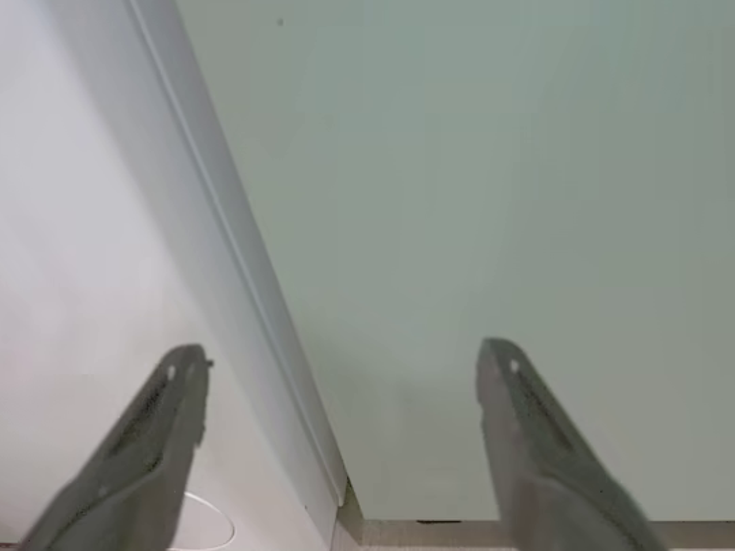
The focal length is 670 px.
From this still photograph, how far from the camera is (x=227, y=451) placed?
383 mm

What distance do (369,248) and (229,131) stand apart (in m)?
0.073

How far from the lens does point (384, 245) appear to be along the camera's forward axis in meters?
0.264

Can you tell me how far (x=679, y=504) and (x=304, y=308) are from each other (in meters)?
0.260

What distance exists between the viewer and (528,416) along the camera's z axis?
0.277 feet

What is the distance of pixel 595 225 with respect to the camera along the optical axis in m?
0.249

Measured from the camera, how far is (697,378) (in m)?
0.310

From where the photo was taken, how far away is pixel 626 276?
0.878 feet

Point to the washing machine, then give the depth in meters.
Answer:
(12, 172), 0.245 meters

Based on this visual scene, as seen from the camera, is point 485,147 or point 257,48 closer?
point 257,48

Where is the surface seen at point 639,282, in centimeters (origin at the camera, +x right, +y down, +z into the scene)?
(10.8, 0.3, 26.9)

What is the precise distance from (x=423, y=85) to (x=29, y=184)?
15.6 cm

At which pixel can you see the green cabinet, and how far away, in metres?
(690, 105), 0.213 metres

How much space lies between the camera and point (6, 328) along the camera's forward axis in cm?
31.6

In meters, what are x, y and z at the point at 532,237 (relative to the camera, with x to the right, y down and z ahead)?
(0.063, -0.014, 0.256)

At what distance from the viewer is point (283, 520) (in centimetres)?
44.3

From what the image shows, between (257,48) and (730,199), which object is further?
(730,199)

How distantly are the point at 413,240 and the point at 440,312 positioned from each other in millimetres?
44

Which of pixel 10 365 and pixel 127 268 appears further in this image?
pixel 10 365
